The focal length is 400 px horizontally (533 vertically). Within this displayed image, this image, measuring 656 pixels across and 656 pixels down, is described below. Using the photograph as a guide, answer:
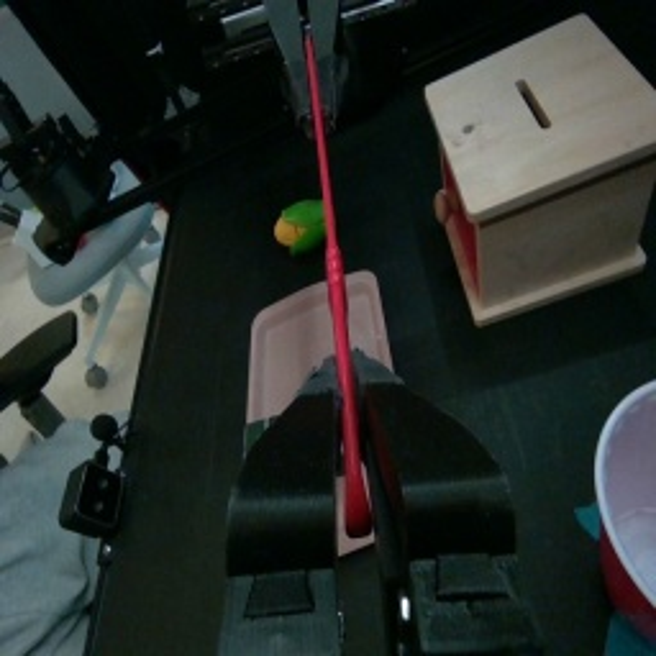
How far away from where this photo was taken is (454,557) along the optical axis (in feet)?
0.24

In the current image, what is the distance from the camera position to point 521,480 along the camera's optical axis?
261mm

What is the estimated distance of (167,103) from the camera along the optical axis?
671mm

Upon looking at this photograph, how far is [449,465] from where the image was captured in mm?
81

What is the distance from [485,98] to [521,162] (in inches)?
2.86

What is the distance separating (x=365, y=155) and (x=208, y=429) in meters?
0.32

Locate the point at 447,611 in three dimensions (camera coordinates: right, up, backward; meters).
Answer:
(0.021, -0.036, -0.069)

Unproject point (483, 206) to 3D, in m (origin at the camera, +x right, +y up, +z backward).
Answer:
(0.104, 0.061, -0.267)

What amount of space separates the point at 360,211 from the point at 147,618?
35.7 cm

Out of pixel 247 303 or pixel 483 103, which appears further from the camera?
pixel 247 303

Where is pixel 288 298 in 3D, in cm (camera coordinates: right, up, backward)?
(-4.1, 2.4, -42.0)

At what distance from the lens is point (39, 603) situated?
0.49 metres

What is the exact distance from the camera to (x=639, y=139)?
0.25 metres

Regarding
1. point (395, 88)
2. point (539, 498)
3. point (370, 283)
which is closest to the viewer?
point (539, 498)

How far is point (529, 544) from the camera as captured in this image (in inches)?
9.51

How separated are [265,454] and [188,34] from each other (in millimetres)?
661

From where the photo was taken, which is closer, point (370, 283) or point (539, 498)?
point (539, 498)

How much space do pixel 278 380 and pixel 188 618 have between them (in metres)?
0.16

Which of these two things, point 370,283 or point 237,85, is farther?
point 237,85

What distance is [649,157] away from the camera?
25.9cm

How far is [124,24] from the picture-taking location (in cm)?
59.8

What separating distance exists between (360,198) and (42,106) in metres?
0.58

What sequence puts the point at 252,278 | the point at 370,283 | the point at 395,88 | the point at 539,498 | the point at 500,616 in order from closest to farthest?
the point at 500,616, the point at 539,498, the point at 370,283, the point at 252,278, the point at 395,88
